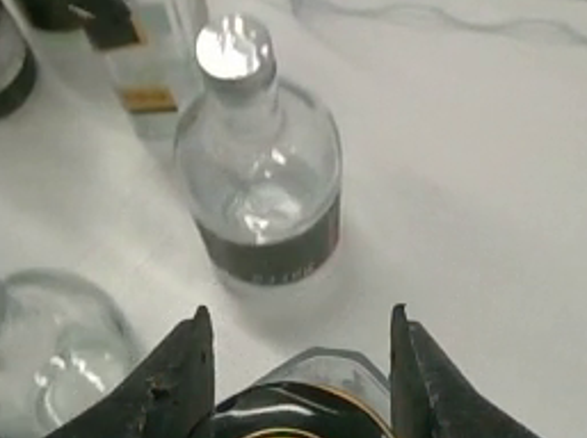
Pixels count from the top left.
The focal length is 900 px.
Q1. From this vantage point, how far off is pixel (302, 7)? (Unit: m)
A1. From the lens, pixel (302, 7) is about 0.672 meters away.

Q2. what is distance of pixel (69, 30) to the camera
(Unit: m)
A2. The distance between the lens and pixel (69, 30) is 0.640 meters.

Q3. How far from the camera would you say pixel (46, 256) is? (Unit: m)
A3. From the viewpoint of this photo, pixel (46, 256) is 0.614 meters away.

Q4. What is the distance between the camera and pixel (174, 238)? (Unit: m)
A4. The scene depth at pixel (174, 238) is 0.613 meters.

